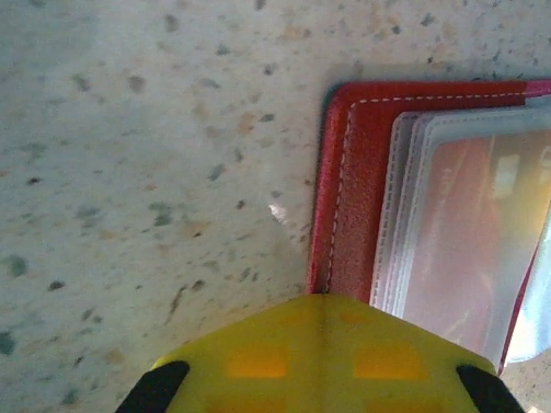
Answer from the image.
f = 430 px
[request] Measured only along the gripper's pointing direction, how far away from the fingertips is the red card holder at [363, 109]?
[reply] 0.8 centimeters
[request] Is the closest approach of the TCP's axis to the red card holder at [363, 109] within 3 centimeters?
1. No
2. Yes
[reply] 1.
